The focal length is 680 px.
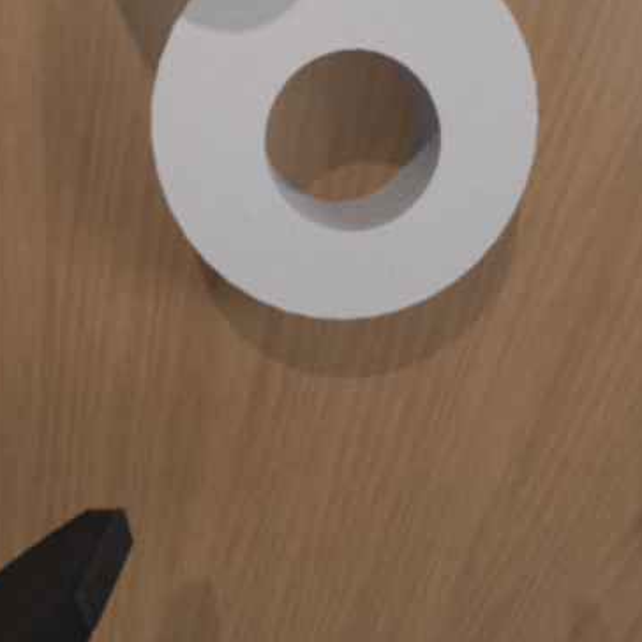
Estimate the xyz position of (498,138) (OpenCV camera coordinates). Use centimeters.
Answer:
(3.3, -3.4, 12.4)

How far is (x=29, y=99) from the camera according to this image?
0.131 meters

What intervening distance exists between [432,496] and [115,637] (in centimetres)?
10.0

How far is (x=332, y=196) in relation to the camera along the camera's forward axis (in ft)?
0.477

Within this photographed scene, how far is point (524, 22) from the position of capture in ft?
0.439

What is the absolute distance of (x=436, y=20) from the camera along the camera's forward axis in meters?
0.114

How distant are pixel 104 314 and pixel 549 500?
5.30 inches

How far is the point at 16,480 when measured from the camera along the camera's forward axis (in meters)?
0.168

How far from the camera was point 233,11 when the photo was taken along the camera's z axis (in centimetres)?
11.0

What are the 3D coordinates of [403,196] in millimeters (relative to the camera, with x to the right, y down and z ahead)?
(16, -25, 134)

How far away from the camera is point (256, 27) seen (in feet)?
0.367

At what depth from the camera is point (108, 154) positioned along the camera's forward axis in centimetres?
13.7

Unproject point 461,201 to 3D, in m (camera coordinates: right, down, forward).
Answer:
(0.027, -0.023, 0.129)

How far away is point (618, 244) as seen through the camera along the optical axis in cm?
15.9
